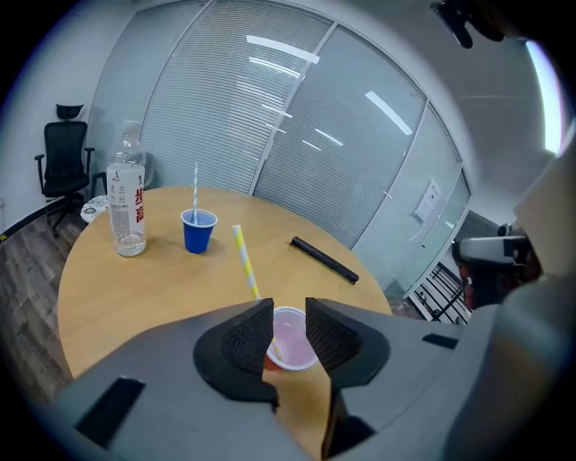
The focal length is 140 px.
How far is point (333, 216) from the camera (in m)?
1.120
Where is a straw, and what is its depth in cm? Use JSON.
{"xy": [196, 167], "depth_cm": 25.9}
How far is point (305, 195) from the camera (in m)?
1.022
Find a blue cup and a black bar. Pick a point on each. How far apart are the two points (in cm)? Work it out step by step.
Blue cup: pixel (196, 234), depth ≈ 23.8 cm
Black bar: pixel (353, 277), depth ≈ 41.4 cm
Offset across the image ≈ 42.4 cm
Depth offset = 41.4 - 23.8 = 17.6 cm
Straight-line distance = √(offset across the image² + depth offset²) = √(42.4² + 17.6²) = 45.9 cm
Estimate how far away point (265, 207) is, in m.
0.754
